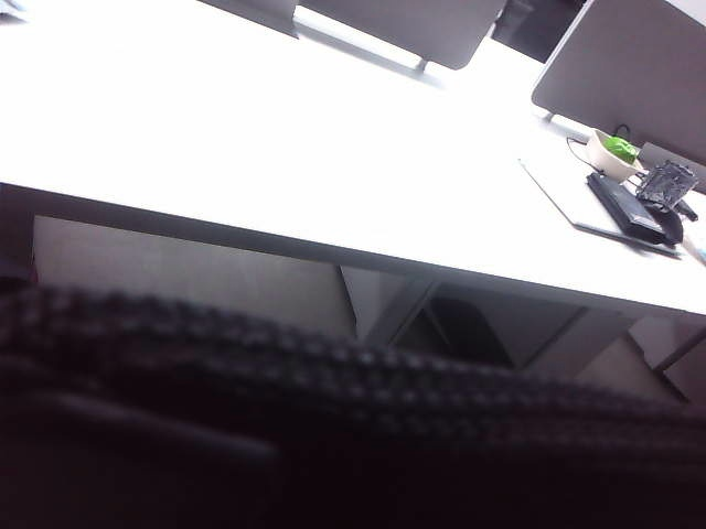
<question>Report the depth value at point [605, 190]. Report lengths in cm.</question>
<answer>~96.7 cm.</answer>
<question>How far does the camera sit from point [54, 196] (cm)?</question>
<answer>~37.6 cm.</answer>
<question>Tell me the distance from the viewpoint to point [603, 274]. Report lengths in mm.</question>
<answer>~704 mm.</answer>
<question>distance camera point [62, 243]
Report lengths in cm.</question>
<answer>~130.1 cm.</answer>
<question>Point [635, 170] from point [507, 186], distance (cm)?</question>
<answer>~49.0 cm.</answer>
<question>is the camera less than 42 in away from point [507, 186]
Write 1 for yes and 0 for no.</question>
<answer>1</answer>
